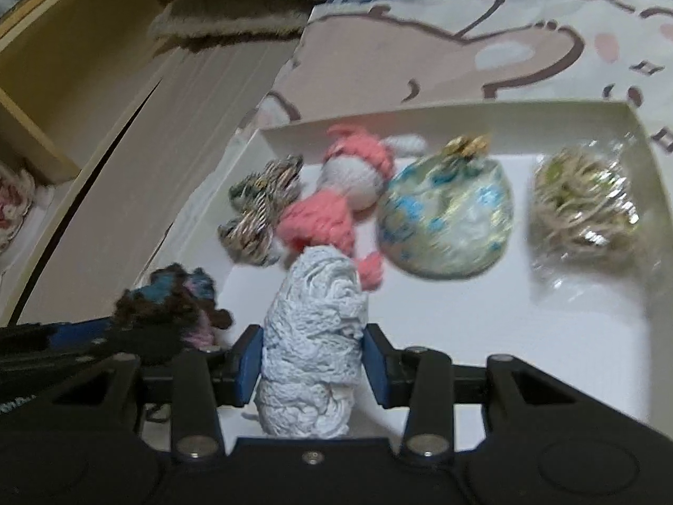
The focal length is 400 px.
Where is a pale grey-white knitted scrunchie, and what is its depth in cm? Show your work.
Pixel: (314, 323)
Edge pixels: (264, 336), (361, 348)
Size in pixels = sqrt((361 - 264)**2 + (348 - 336)**2) = 98 px
Real size ~ 3.2 cm
Depth = focal length * real size / size in pixels = 400 * 3.2 / 98 = 13.1 cm
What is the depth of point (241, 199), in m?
0.32
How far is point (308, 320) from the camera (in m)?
0.13
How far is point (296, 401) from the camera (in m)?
0.12
